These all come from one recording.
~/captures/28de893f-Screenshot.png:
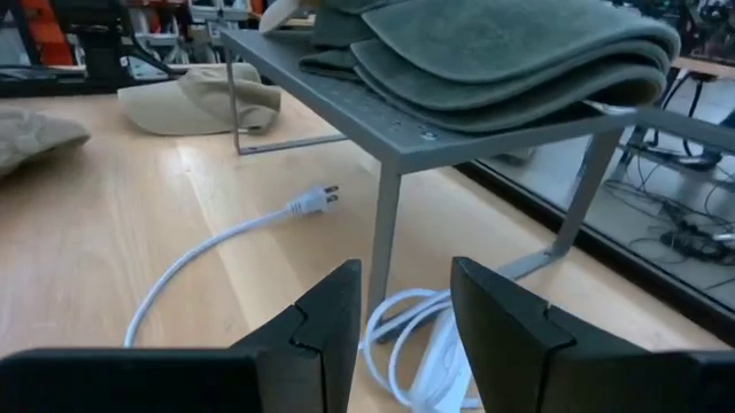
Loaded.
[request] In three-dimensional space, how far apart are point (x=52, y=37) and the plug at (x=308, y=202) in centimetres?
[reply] 311.3
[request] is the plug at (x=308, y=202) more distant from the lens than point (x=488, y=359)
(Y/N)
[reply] Y.
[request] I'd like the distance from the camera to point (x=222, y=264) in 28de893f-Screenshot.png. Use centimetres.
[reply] 29.2
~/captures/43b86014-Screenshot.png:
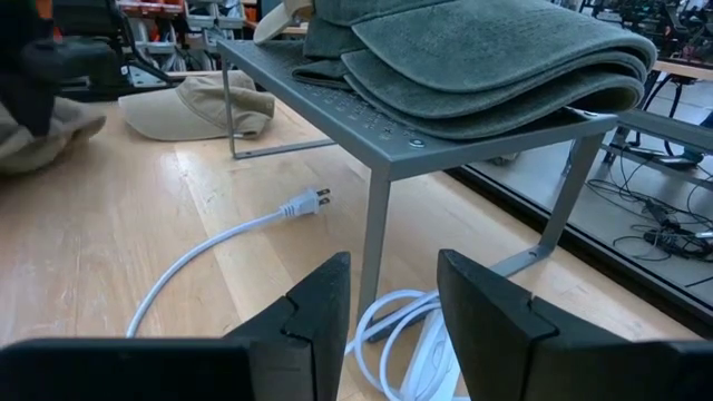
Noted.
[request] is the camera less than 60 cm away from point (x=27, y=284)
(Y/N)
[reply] Y.
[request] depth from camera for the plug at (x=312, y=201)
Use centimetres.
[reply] 35.9
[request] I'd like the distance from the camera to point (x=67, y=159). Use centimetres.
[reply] 42.0
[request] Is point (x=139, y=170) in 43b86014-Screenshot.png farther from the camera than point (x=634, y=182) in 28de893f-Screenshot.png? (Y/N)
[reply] N.
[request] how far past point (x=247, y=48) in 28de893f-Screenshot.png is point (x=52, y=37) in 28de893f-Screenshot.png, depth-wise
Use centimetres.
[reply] 209.3
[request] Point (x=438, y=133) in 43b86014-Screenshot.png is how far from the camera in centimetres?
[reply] 20.1
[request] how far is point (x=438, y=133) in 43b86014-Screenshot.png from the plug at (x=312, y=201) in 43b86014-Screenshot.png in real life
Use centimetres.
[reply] 18.6
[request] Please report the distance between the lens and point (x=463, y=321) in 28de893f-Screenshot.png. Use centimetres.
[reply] 9.4
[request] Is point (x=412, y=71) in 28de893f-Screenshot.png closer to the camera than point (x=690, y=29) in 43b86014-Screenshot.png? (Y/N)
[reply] Y.
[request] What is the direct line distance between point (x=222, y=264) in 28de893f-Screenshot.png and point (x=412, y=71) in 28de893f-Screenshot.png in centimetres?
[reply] 20.2
